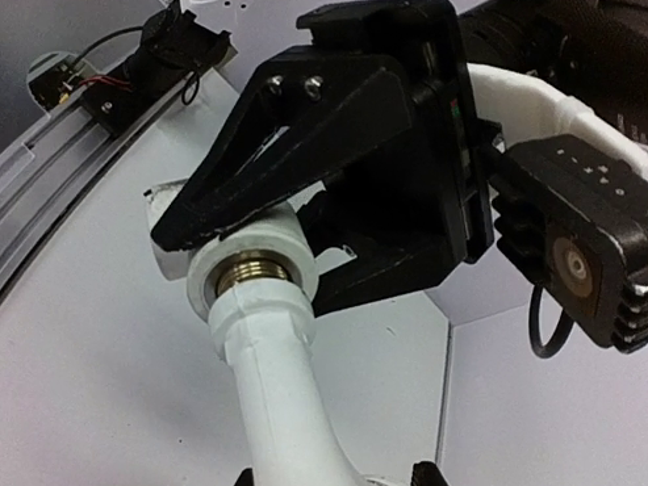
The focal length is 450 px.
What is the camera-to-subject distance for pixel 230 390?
498 millimetres

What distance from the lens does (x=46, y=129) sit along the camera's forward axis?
0.42m

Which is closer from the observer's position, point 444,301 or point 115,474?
point 115,474

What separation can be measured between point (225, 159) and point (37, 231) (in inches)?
13.95

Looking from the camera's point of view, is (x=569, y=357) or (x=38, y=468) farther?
(x=569, y=357)

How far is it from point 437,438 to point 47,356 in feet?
2.27

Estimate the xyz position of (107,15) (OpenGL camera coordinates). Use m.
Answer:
(-0.307, 0.321, -0.535)

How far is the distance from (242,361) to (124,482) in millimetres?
374

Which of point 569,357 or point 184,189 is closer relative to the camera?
point 184,189

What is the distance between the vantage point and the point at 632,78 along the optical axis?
5.28 inches

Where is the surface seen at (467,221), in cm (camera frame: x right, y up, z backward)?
(5.1, 0.8, -15.5)

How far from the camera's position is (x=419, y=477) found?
0.270 ft

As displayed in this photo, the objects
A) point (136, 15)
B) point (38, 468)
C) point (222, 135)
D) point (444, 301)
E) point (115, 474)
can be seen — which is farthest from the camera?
point (444, 301)

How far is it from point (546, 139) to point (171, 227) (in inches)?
3.99

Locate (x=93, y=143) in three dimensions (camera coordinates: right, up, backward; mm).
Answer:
(-264, 115, -468)

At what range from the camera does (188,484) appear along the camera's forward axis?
41.0 cm

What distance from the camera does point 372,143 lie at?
122 mm

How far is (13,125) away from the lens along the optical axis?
394mm

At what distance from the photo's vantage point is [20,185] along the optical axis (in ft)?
1.26

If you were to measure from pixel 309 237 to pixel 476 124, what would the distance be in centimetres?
7.8

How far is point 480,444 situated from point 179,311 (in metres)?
0.60

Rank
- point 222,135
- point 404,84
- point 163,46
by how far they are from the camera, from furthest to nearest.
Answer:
point 163,46
point 222,135
point 404,84

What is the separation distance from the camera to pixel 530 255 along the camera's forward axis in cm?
10.8
